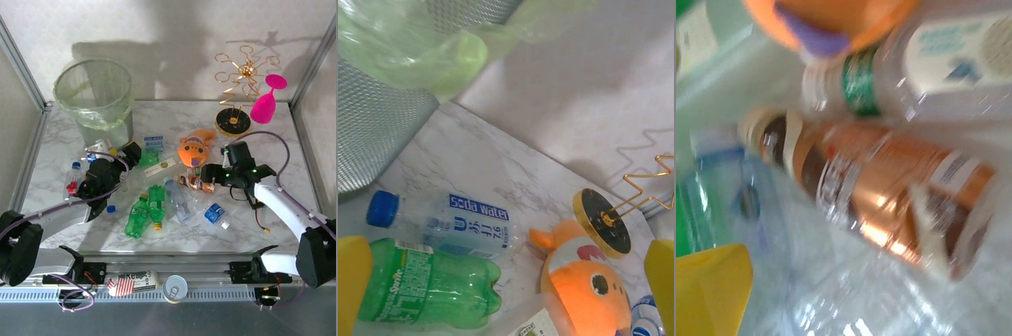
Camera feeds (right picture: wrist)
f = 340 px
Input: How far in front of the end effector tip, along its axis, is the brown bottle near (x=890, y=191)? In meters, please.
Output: 0.053m
